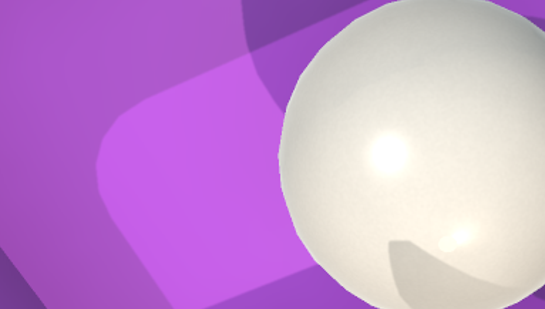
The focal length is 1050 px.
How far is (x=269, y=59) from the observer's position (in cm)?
24.5

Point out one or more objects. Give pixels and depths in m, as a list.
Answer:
- ball [441,157]: 0.182 m
- bin [170,252]: 0.273 m

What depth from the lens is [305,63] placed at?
245 millimetres

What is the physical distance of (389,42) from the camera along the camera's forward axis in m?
0.193

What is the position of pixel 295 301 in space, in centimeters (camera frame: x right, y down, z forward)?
(0.6, 3.9, 27.6)

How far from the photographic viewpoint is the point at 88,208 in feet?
0.883

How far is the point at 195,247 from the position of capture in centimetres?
27.1

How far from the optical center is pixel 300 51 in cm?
24.4

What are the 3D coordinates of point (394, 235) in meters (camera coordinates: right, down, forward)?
(0.022, 0.015, 0.188)

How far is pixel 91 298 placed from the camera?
0.282 metres

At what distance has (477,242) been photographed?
186mm
